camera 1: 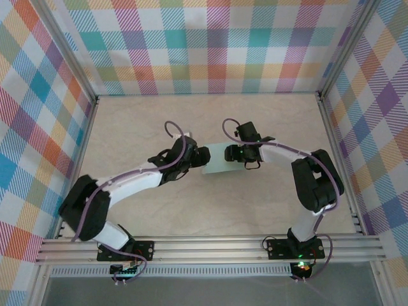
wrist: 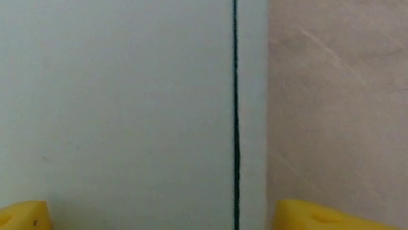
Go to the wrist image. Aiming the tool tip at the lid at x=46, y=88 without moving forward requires 3 cm to the left and 3 cm up.
